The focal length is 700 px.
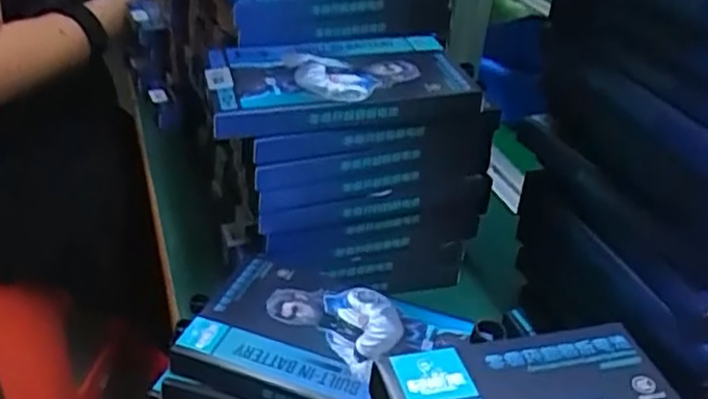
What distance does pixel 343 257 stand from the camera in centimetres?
48.1

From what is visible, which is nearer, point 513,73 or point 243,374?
point 243,374

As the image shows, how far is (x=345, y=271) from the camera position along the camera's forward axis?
1.601ft

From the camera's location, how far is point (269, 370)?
1.210ft

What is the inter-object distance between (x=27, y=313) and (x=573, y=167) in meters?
0.918

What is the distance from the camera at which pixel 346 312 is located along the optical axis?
409 millimetres

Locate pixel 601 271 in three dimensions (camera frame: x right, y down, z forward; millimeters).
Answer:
(133, 38, 378)

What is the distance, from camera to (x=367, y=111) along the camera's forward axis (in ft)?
1.359

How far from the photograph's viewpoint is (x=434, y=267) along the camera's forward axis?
50.6 centimetres

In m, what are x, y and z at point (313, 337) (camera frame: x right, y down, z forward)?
(-0.023, 0.077, 0.391)

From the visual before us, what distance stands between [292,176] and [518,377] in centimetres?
22.7

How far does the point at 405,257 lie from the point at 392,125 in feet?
0.353

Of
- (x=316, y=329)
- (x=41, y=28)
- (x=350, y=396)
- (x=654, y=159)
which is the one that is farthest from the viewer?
(x=41, y=28)

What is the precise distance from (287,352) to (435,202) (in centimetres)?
16.1

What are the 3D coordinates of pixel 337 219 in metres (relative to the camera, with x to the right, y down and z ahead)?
(-0.011, 0.013, 0.460)

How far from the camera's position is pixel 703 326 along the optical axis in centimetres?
31.8

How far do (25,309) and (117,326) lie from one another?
5.33 inches

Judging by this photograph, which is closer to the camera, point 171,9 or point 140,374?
point 171,9

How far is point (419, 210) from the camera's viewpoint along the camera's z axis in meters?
0.479

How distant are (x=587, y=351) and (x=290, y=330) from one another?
188mm

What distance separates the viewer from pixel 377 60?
17.79 inches

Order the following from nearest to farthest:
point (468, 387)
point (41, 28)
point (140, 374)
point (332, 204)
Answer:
1. point (468, 387)
2. point (332, 204)
3. point (41, 28)
4. point (140, 374)

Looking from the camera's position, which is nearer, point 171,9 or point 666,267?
point 666,267
